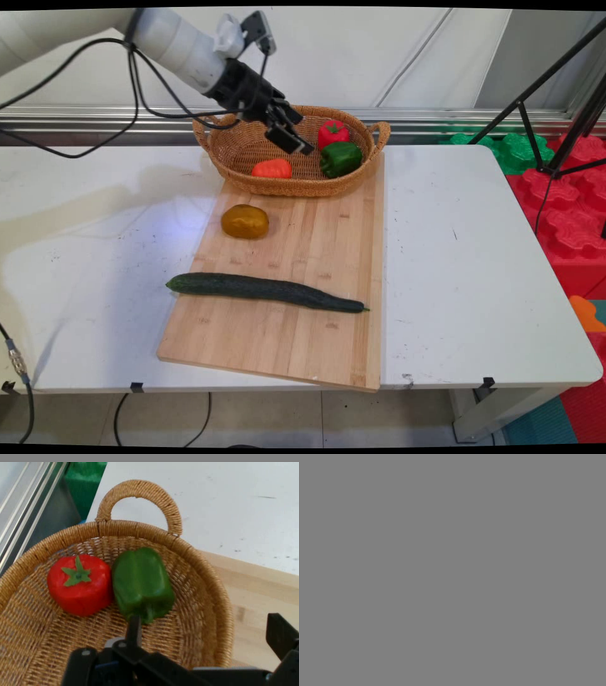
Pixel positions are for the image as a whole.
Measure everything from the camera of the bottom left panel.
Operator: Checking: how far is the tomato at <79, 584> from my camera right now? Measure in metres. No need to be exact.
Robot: Roughly 0.32 metres from the viewpoint.
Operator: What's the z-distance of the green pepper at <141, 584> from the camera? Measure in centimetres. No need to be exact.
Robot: Roughly 31 centimetres from the viewpoint.
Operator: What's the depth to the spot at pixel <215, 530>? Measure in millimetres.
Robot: I'd estimate 449 millimetres.
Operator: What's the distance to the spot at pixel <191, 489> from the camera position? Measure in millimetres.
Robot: Approximately 496 millimetres.
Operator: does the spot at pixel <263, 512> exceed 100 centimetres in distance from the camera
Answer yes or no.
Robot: No.
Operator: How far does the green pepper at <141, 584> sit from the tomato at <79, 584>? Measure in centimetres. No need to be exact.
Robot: About 7 centimetres.
